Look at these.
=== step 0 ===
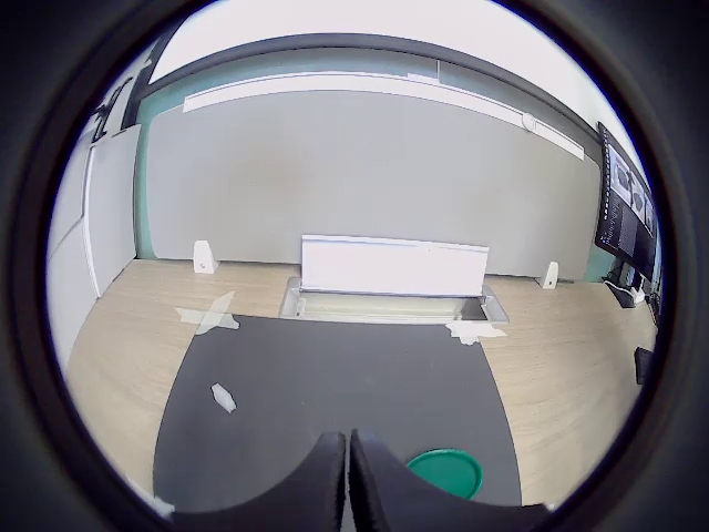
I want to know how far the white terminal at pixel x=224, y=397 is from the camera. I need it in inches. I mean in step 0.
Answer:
Approx. 10.5 inches.
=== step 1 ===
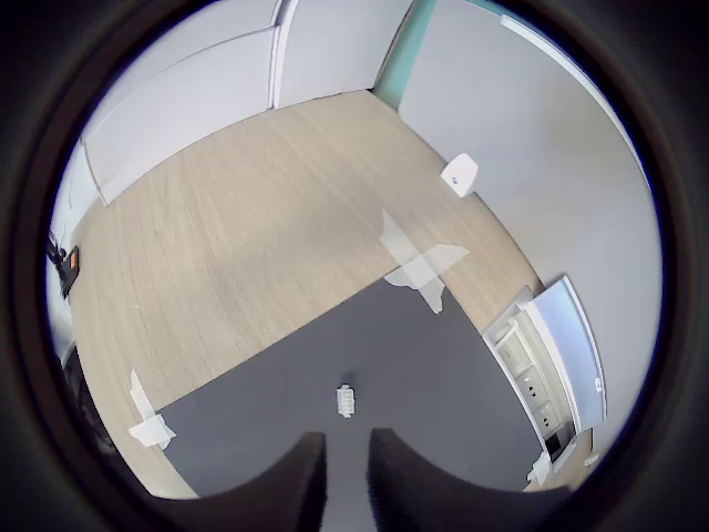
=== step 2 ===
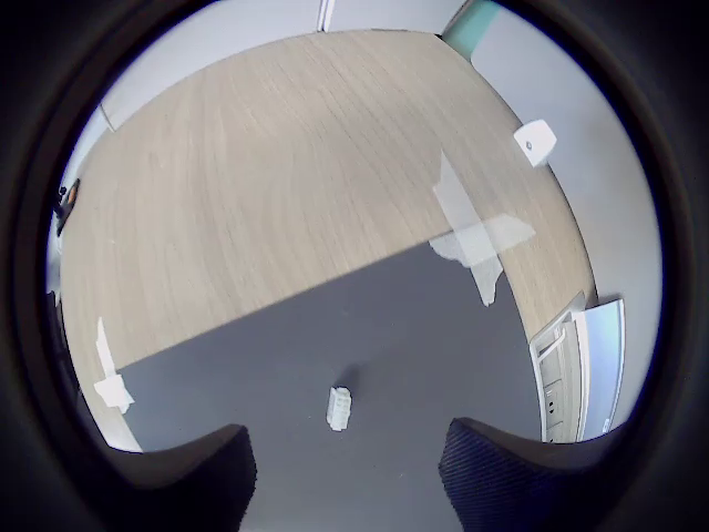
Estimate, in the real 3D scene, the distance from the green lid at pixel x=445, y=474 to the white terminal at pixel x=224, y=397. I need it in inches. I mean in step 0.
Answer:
Approx. 9.2 inches.
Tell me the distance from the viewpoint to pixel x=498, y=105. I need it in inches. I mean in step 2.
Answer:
Approx. 10.9 inches.
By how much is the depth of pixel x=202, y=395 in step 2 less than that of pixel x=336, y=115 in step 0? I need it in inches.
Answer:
8.3 inches.
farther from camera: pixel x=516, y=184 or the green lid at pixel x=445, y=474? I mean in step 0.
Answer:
Pixel x=516, y=184.
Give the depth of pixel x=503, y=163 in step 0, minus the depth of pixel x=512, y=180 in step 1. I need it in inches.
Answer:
4.4 inches.
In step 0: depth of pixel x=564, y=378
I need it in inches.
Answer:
Approx. 12.4 inches.
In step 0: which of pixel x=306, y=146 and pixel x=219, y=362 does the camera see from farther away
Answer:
Pixel x=306, y=146.
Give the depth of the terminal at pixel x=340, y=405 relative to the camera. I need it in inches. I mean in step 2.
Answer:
Approx. 7.0 inches.
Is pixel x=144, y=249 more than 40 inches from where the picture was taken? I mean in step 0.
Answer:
No.
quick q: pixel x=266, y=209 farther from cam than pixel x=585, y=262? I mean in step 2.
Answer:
No.
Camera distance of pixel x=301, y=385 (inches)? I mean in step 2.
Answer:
Approx. 7.9 inches.
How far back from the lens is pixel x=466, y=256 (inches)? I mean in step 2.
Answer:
Approx. 9.1 inches.
